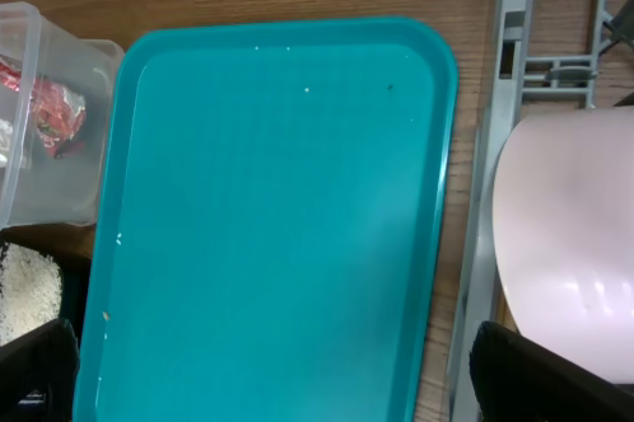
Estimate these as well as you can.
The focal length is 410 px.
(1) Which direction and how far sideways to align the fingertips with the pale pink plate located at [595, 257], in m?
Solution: 0.107 right
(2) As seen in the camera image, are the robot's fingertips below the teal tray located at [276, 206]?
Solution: Yes
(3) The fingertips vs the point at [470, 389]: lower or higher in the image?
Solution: Higher
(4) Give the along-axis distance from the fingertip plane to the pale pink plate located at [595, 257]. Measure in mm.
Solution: 44
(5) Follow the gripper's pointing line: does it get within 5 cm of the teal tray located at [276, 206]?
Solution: No
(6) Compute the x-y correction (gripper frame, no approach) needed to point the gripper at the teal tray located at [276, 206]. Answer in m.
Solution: 0.002 right / 0.077 down
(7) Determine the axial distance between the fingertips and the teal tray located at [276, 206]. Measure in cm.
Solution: 22.4
